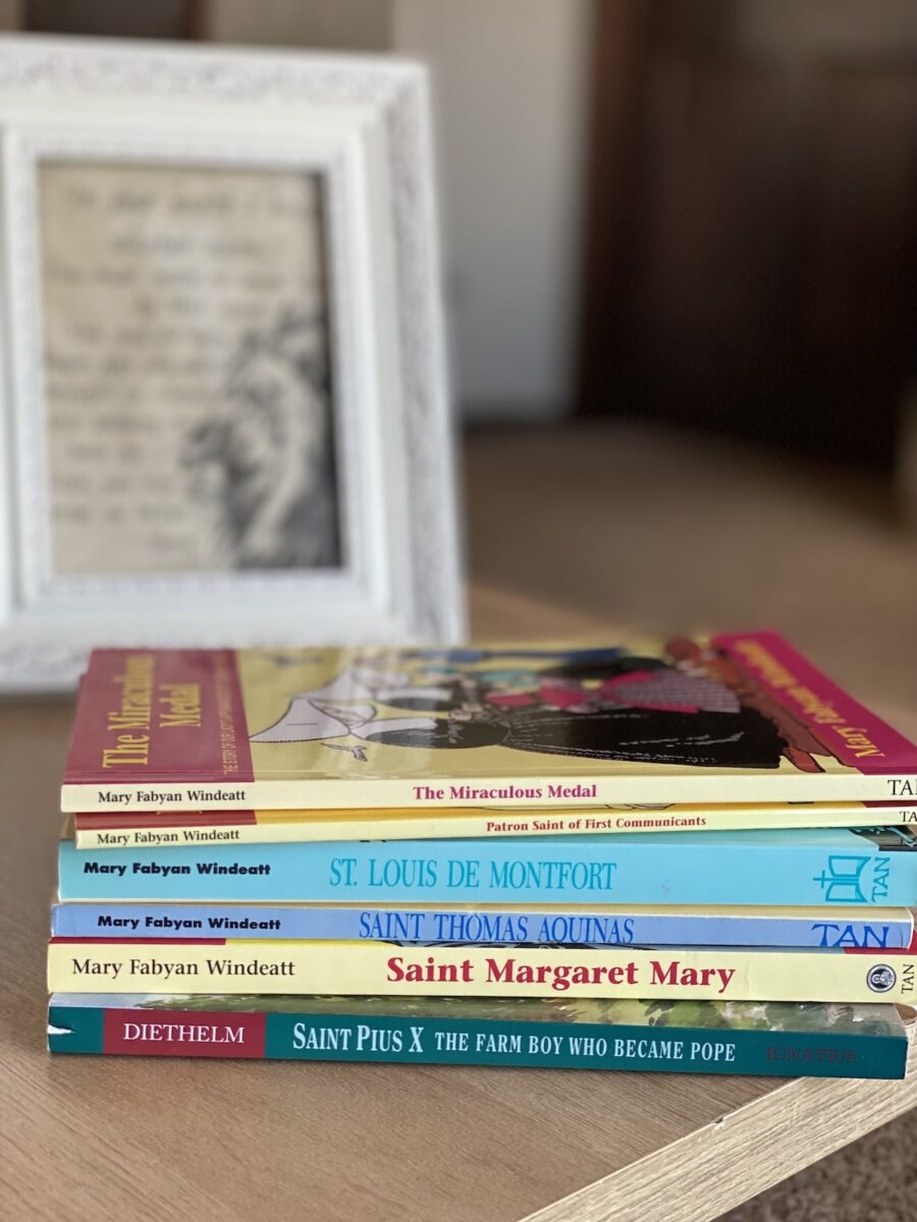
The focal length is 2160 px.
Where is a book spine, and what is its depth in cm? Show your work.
Position in the image: (470, 1040)
Edge pixels: (48, 1028), (904, 1058)
Span in the image = sqrt((904 - 48)**2 + (1058 - 1028)**2) = 857 px
Actual span ~ 20.0 cm
Distance from the camera = focal length * actual span / span in the image = 2160 * 20.0 / 857 = 50.4 cm
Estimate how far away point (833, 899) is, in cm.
50.6
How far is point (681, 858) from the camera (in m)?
0.501
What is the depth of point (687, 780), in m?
0.497
